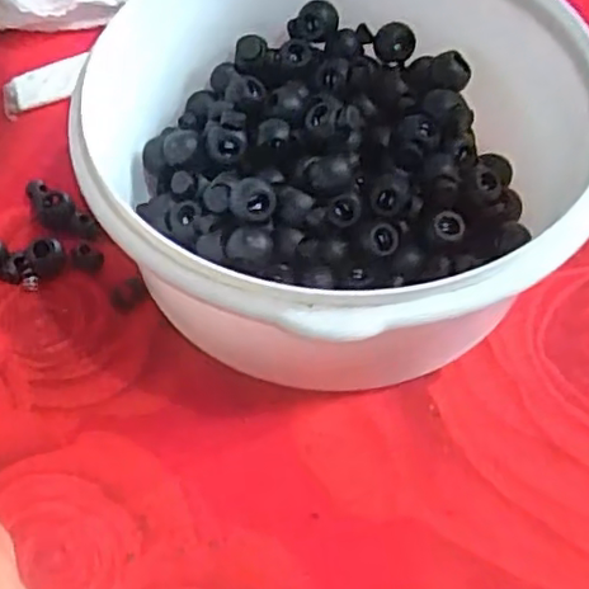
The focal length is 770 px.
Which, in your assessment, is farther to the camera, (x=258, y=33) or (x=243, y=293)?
(x=258, y=33)

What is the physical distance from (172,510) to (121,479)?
2.0 centimetres

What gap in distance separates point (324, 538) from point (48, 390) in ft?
0.35

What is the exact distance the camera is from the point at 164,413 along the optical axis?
26.2 centimetres

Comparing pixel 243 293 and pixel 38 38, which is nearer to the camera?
pixel 243 293

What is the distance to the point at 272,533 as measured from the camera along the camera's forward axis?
0.792 feet

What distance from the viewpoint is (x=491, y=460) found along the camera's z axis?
253mm

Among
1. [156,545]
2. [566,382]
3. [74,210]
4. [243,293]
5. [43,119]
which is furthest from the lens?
[43,119]

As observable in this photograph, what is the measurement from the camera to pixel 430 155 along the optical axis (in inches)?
10.87

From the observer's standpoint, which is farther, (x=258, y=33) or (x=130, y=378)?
(x=258, y=33)

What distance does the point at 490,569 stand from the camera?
0.24 m

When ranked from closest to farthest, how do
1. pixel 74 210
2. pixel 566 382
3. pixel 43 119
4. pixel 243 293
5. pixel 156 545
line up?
1. pixel 243 293
2. pixel 156 545
3. pixel 566 382
4. pixel 74 210
5. pixel 43 119

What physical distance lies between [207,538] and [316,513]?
3.5cm

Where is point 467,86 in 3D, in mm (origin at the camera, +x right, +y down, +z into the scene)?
(64, -77, 294)

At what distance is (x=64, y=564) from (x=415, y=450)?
117 mm

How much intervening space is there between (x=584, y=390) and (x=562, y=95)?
0.334 ft

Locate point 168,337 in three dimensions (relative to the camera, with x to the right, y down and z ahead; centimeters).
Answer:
(-4.6, 1.6, 27.8)

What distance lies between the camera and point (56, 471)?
24.7 cm

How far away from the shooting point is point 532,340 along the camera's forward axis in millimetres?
273

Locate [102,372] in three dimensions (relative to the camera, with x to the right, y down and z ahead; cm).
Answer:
(-6.9, 2.8, 27.0)

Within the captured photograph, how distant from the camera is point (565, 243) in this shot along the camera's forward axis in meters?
0.21

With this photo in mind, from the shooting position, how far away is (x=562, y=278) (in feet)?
0.95

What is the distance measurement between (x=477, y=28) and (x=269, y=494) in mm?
179
